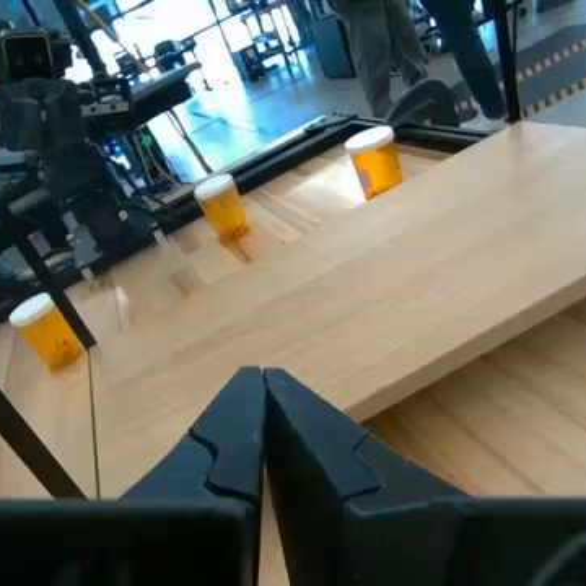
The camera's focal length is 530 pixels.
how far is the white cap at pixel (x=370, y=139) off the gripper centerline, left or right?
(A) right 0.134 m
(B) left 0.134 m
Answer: (A) right 0.134 m
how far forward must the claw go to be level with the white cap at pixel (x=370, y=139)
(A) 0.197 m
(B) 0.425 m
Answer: (B) 0.425 m
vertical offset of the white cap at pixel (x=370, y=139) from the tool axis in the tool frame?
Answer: up 0.019 m
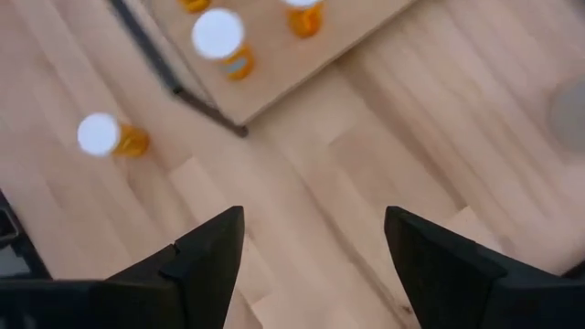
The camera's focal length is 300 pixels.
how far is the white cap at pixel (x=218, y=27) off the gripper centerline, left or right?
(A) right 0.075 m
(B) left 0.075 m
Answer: (B) left 0.075 m
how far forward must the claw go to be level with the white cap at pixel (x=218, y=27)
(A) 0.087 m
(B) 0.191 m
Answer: (B) 0.191 m
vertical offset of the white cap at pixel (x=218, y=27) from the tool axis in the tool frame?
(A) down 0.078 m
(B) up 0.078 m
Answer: (B) up 0.078 m
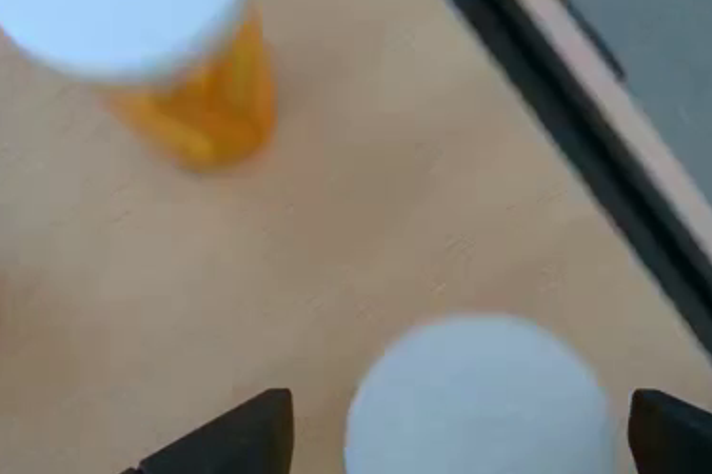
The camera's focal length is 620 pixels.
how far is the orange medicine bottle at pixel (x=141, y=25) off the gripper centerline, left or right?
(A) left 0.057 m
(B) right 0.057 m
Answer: (A) left 0.057 m
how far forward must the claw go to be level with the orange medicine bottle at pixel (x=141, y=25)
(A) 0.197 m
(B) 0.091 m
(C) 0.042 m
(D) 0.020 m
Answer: (D) 0.020 m
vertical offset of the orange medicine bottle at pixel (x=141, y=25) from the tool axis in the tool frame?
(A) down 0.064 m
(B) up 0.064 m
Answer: (B) up 0.064 m
